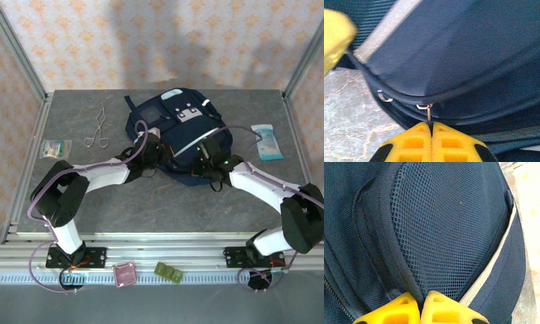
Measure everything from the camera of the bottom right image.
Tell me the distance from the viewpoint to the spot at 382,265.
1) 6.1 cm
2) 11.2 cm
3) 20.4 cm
2
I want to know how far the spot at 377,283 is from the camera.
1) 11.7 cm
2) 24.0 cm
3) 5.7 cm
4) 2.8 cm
1
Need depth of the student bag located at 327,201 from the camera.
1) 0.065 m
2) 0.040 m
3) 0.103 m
3
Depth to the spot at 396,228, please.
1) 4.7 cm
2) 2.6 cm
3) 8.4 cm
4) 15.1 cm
3
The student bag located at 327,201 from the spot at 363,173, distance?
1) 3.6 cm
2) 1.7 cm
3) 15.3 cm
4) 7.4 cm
1
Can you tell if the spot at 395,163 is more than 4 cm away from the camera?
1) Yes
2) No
1
